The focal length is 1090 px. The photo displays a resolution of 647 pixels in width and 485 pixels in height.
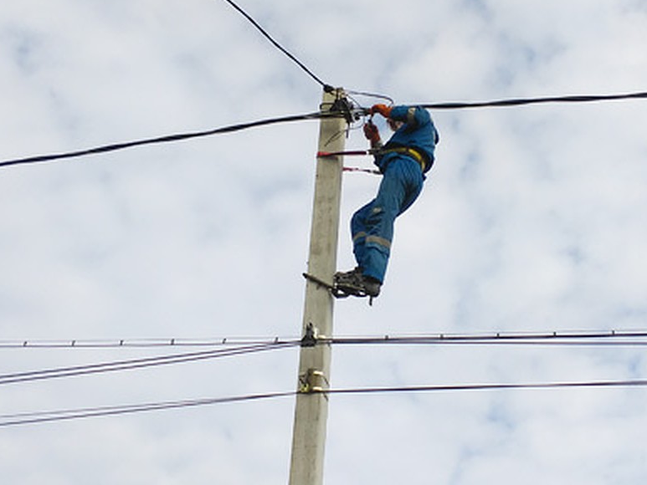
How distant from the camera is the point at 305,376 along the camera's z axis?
5.95 meters

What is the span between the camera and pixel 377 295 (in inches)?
263

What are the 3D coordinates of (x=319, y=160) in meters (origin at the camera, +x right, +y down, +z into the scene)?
(-0.03, -0.51, 6.75)

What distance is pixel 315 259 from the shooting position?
6403 millimetres

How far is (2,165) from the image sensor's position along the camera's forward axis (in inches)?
296

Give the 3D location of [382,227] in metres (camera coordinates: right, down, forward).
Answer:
(0.39, -0.09, 7.07)

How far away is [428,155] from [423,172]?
126 millimetres

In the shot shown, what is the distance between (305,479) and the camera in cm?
567

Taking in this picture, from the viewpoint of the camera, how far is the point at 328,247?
21.1ft

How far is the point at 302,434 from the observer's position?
5813mm

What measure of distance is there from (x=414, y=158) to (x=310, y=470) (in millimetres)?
2696

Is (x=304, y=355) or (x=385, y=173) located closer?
(x=304, y=355)

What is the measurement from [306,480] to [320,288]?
115 cm

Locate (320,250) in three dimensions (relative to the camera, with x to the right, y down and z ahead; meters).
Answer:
(-0.02, 0.05, 6.42)

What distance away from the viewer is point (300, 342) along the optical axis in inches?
242

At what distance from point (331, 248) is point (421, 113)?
5.39 ft

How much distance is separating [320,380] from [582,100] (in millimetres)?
2450

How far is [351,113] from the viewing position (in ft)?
23.2

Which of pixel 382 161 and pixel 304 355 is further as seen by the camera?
pixel 382 161

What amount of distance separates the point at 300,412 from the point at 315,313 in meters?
0.62
